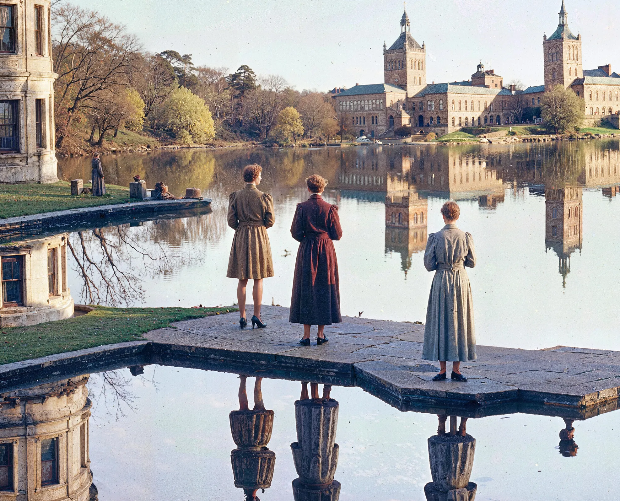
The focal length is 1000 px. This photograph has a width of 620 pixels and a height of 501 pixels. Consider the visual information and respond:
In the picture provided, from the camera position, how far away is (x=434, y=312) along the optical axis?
29.9 ft

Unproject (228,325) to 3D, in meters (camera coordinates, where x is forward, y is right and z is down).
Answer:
(12.22, -0.96, 0.89)

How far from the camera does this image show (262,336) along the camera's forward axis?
11394 millimetres

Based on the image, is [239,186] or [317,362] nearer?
[317,362]

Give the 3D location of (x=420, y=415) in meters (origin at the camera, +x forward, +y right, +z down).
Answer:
(8.71, 0.96, 1.43)

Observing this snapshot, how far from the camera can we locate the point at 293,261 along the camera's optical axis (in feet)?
64.3

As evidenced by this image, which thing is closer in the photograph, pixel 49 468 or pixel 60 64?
pixel 49 468

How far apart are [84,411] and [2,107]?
1120 inches

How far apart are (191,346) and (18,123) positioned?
2663 centimetres

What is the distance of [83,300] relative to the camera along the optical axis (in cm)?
1629

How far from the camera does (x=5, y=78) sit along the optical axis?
34999 mm

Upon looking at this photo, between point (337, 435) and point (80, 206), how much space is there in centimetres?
2211

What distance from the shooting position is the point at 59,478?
7378mm

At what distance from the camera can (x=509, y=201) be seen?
32.4m

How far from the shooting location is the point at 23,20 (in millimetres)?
35274

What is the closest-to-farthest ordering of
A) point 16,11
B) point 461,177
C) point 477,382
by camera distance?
point 477,382 < point 16,11 < point 461,177

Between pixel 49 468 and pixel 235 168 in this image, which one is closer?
pixel 49 468

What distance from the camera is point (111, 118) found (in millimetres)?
66559

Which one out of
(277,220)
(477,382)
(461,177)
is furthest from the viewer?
(461,177)

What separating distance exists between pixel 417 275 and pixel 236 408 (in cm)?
896

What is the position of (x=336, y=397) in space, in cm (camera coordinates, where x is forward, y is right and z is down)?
(944, 25, 137)

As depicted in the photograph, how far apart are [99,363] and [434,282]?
3.96m

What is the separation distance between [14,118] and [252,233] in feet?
86.0
